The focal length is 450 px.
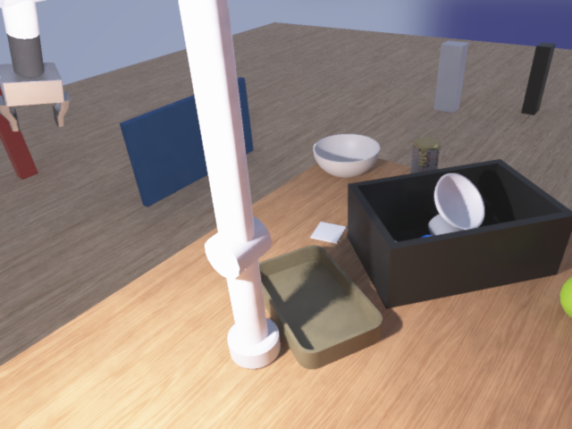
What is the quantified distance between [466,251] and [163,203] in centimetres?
204.8

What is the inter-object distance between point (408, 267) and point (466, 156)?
224.9 centimetres

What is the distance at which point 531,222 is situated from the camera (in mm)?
678

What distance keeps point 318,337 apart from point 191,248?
338 millimetres

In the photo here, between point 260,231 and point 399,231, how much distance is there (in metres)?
0.412

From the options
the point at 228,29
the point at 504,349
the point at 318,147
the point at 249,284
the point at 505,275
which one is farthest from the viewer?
the point at 318,147

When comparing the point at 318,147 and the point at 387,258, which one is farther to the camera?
the point at 318,147

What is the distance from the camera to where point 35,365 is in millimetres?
668

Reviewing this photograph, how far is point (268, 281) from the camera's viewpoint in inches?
30.87

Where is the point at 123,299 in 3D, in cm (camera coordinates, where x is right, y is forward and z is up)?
(-27.9, 77.5, -14.7)

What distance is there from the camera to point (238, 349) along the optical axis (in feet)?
2.046

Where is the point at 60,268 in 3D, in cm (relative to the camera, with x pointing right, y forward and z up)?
(-103.6, 206.5, -24.8)

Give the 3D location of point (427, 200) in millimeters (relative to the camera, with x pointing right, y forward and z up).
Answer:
(268, 852, 26)

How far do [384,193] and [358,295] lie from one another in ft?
0.708

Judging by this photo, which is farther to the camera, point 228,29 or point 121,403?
point 121,403

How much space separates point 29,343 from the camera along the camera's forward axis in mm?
1696

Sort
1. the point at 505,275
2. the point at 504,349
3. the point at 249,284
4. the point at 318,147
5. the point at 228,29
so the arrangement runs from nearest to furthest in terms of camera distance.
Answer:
the point at 228,29
the point at 249,284
the point at 504,349
the point at 505,275
the point at 318,147

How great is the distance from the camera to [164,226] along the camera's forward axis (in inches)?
90.34

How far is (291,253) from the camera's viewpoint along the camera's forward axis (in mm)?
794

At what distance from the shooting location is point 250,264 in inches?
21.49

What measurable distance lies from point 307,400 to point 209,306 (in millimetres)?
240

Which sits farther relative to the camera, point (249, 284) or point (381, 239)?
point (381, 239)

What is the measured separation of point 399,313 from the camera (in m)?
0.704
